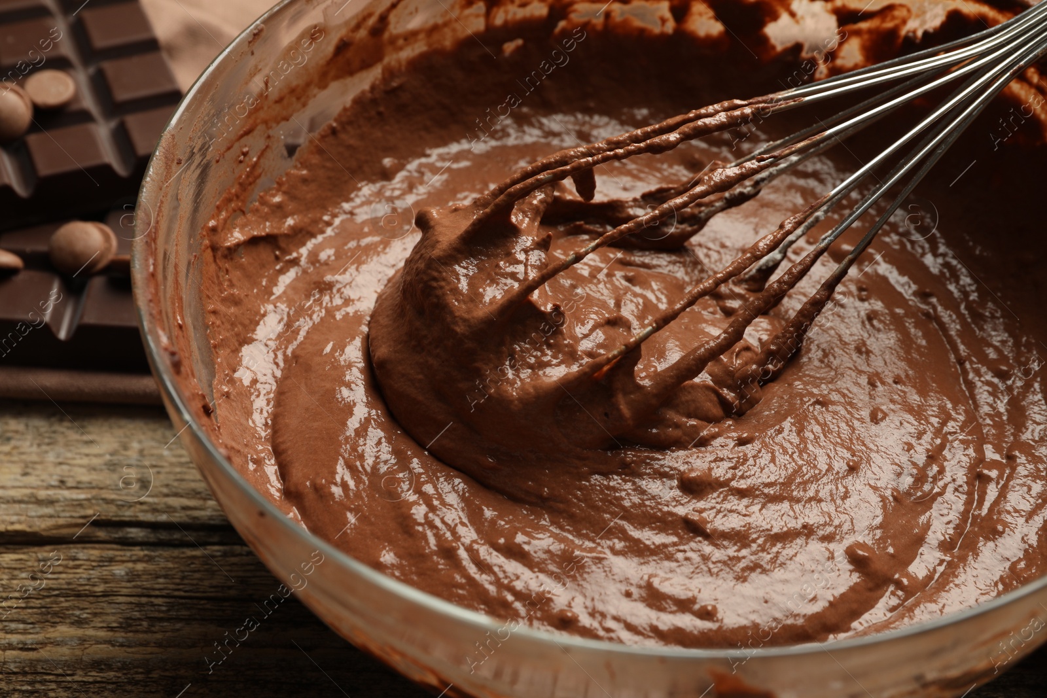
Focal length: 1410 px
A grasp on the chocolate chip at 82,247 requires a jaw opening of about 13 millimeters.
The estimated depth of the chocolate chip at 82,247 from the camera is 273 millimeters.
